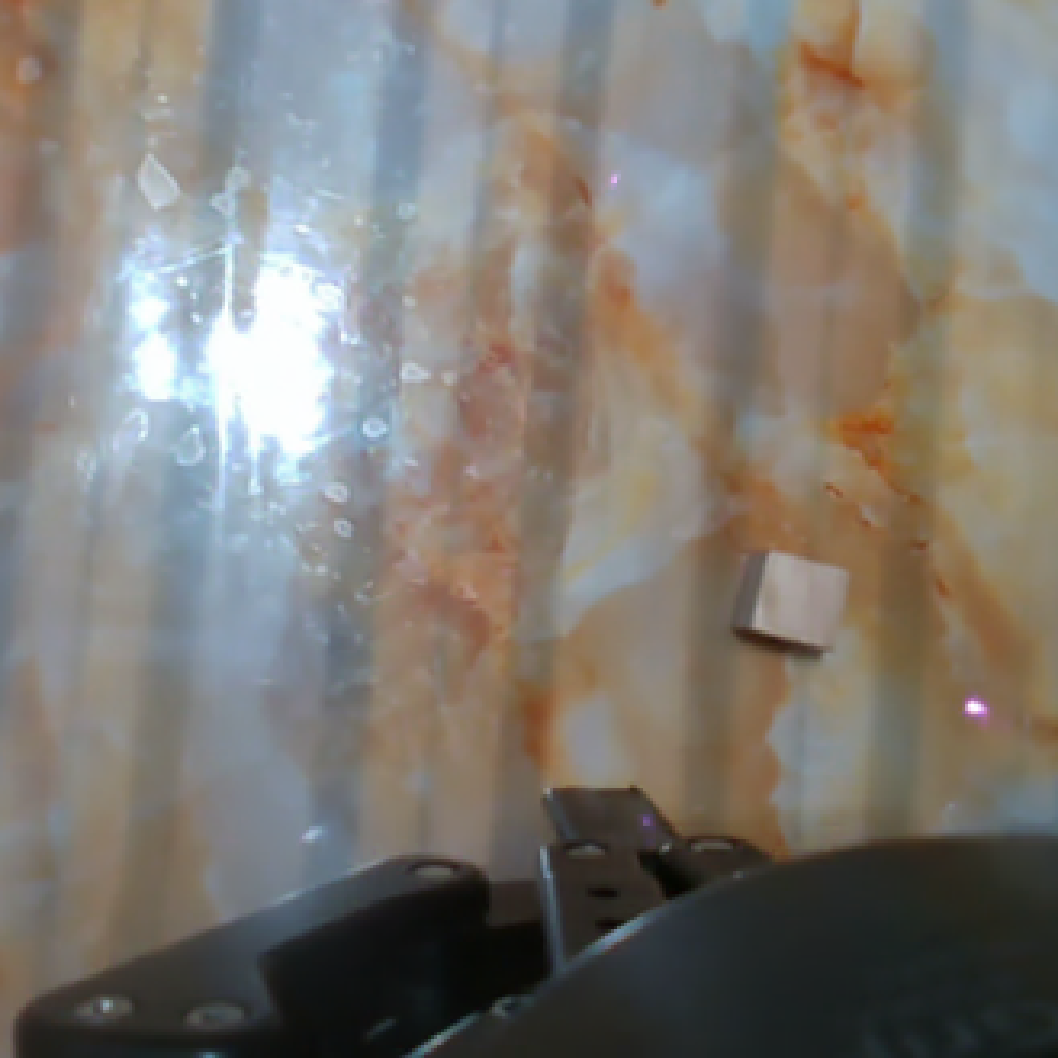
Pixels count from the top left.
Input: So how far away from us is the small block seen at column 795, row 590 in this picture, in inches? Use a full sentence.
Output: Measured from the camera, the small block seen at column 795, row 590 is 13.5 in away.
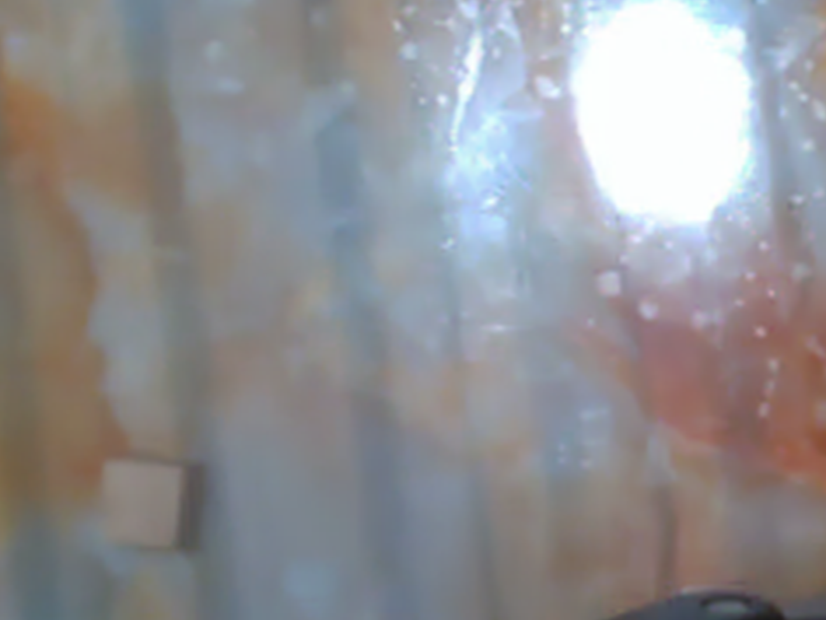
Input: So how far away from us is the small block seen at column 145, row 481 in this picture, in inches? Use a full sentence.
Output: Measured from the camera, the small block seen at column 145, row 481 is 15.9 in away.
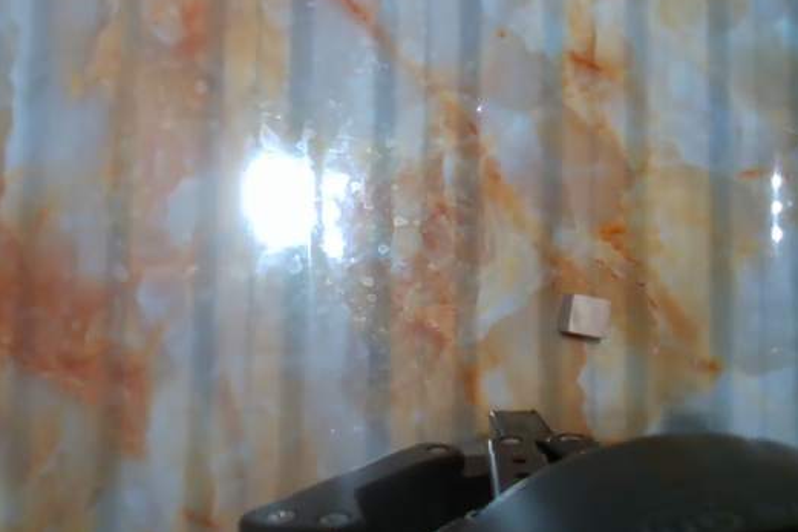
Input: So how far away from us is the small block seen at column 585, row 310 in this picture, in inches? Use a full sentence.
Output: Measured from the camera, the small block seen at column 585, row 310 is 13.7 in away.
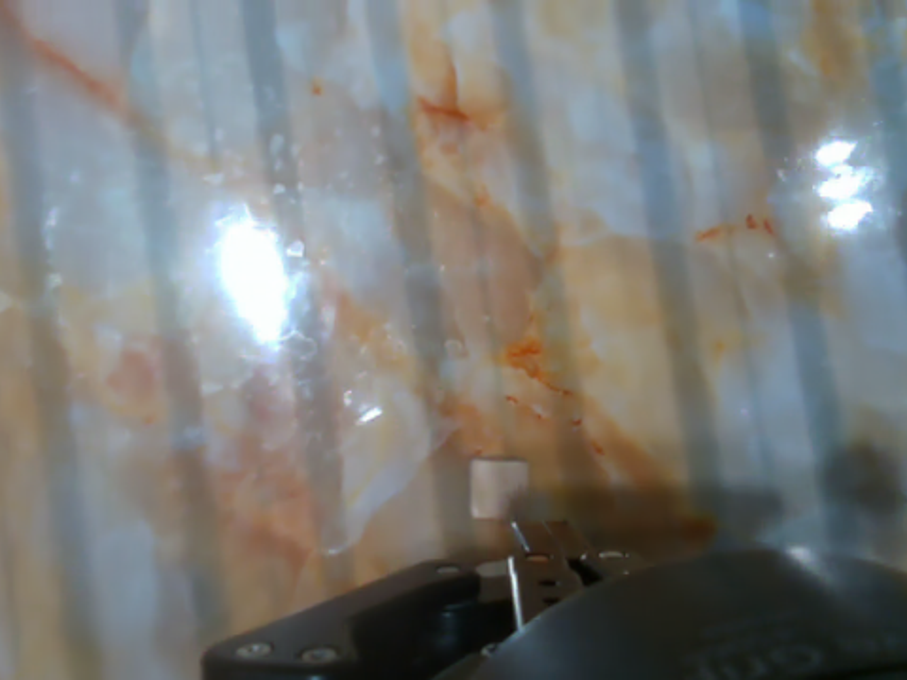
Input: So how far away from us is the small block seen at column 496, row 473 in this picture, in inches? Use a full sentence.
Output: Measured from the camera, the small block seen at column 496, row 473 is 11.3 in away.
